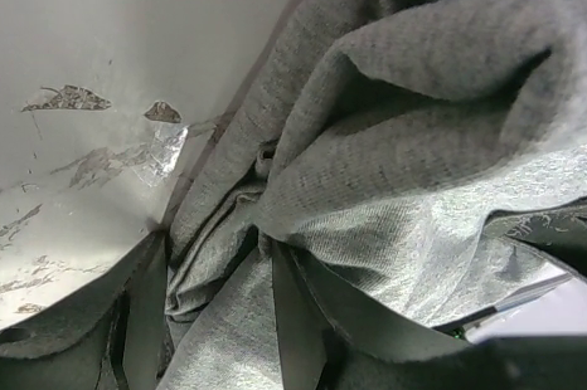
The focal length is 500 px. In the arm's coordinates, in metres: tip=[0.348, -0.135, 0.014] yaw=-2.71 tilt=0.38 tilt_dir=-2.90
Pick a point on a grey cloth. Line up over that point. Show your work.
Grey cloth: at (435, 92)
Where the gripper would land: (216, 238)
Error right in the picture ≈ 0.031 m
Error up in the picture ≈ 0.073 m
Picture right, in the arm's axes = (cos(yaw), sin(yaw)) = (cos(-2.71), sin(-2.71)) = (-0.908, -0.418)
Picture up, in the arm's axes = (-sin(yaw), cos(yaw)) = (0.418, -0.908)
Move = error right * picture right + error up * picture up = 0.031 * (-0.908, -0.418) + 0.073 * (0.418, -0.908) = (0.002, -0.079) m
Goal = tip + move = (0.348, -0.135) + (0.002, -0.079) = (0.350, -0.214) m
Length of the move = sqrt(0.002^2 + (-0.079)^2) = 0.079 m
Already lined up (within 0.02 m)? 0.079 >= 0.02, so no
